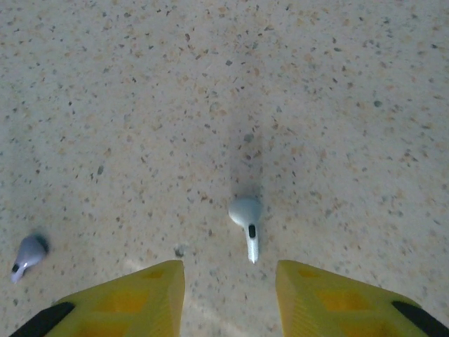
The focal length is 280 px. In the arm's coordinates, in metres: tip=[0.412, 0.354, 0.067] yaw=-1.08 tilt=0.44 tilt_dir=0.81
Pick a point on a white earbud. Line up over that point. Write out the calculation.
White earbud: pixel (245, 213)
Where the gripper would land: (242, 236)
Offset right in the picture ≈ 0.003 m
Offset up in the picture ≈ 0.012 m
Picture right, in the arm's axes = (cos(yaw), sin(yaw)) = (cos(-1.08), sin(-1.08)) = (0.471, -0.882)
Picture up, in the arm's axes = (-sin(yaw), cos(yaw)) = (0.882, 0.471)
Move = offset right · picture right + offset up · picture up = 0.003 · (0.471, -0.882) + 0.012 · (0.882, 0.471) = (0.012, 0.003) m
Target = tip + move = (0.412, 0.354) + (0.012, 0.003) = (0.424, 0.357) m
Distance to move = √(0.012² + 0.003²) = 0.012 m
Lined up already (within 0.02 m)? 0.012 < 0.02, so yes
